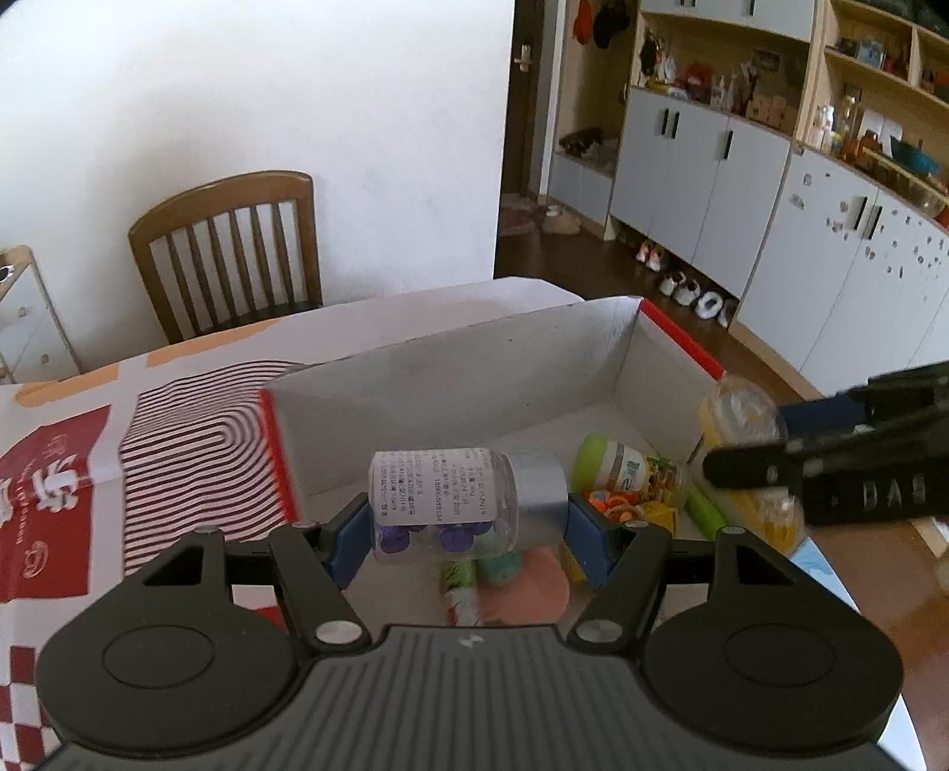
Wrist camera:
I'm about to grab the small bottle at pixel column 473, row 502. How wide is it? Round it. 0.04m.
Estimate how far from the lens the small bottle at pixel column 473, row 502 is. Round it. 0.14m.
